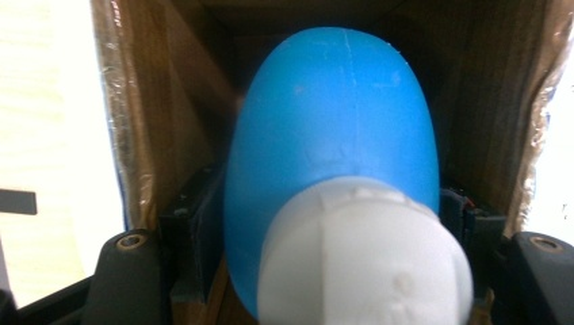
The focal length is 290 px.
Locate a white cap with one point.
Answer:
(363, 257)

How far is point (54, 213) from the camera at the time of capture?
0.856 feet

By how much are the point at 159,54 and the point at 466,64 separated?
0.291 ft

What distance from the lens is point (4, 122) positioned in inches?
9.56

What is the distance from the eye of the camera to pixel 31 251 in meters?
0.270

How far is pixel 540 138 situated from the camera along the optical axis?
0.223ft

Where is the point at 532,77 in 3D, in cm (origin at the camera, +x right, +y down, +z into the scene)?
(5.6, -2.0, 6.7)

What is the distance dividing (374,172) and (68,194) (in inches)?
11.16

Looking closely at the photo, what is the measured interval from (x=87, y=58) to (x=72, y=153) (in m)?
0.080

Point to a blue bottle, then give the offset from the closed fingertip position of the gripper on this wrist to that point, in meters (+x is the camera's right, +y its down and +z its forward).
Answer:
[332,136], offset (0.001, -0.014, -0.042)

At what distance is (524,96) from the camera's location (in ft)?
0.226

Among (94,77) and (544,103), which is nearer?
(544,103)

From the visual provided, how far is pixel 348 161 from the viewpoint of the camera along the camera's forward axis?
0.071 meters

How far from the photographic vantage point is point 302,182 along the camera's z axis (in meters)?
0.070

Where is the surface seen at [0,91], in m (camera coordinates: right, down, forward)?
(-0.232, -0.058, 0.237)

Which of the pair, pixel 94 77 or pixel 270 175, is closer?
pixel 270 175

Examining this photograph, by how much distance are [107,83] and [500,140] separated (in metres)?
0.092

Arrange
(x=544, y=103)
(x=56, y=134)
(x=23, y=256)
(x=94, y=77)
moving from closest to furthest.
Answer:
(x=544, y=103)
(x=94, y=77)
(x=56, y=134)
(x=23, y=256)

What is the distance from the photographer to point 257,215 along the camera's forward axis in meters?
0.073
